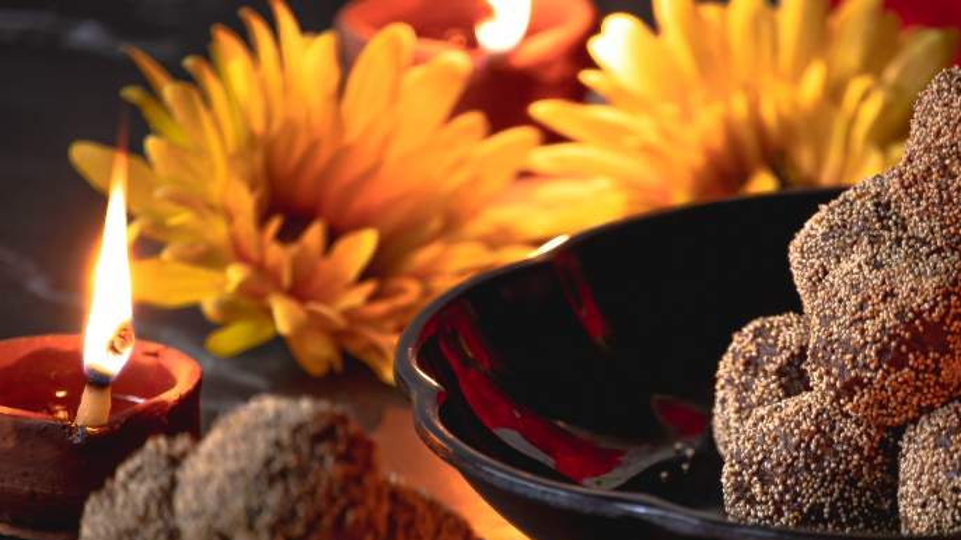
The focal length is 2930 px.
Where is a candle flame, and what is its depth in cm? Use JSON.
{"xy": [111, 291], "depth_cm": 58.1}
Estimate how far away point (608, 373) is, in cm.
67.3
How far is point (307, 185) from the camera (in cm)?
74.2
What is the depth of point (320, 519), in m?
0.480
